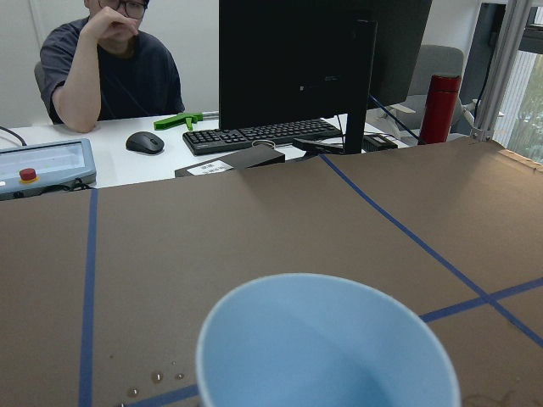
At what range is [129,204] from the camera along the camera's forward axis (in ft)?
1.879

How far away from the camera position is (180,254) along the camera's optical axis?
47.2 centimetres

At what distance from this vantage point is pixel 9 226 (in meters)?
0.515

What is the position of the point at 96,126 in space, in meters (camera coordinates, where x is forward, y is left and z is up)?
(1.160, 0.520, 0.224)

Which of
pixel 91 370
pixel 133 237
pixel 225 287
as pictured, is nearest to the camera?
pixel 91 370

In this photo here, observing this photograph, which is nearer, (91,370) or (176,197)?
(91,370)

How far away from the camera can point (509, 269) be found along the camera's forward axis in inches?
18.24

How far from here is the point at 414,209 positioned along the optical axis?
0.578 meters

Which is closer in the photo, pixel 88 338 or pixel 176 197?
pixel 88 338

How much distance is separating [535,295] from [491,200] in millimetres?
219

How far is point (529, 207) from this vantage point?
0.594 meters

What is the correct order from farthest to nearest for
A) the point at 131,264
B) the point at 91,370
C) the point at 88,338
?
1. the point at 131,264
2. the point at 88,338
3. the point at 91,370

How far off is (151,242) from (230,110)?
35.1 cm

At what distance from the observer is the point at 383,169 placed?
701mm

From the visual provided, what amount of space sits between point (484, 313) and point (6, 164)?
0.941 meters

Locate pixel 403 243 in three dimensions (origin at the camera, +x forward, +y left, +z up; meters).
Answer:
(0.505, -0.170, -0.054)

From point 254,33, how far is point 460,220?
46.6 cm

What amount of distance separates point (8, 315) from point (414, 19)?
91.9cm

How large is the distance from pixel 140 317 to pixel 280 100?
0.540m

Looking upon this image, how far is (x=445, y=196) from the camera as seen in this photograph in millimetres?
617

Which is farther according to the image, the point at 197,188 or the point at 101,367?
the point at 197,188

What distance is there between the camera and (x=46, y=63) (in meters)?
1.149

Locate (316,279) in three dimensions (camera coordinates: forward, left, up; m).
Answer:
(0.202, -0.023, -0.040)
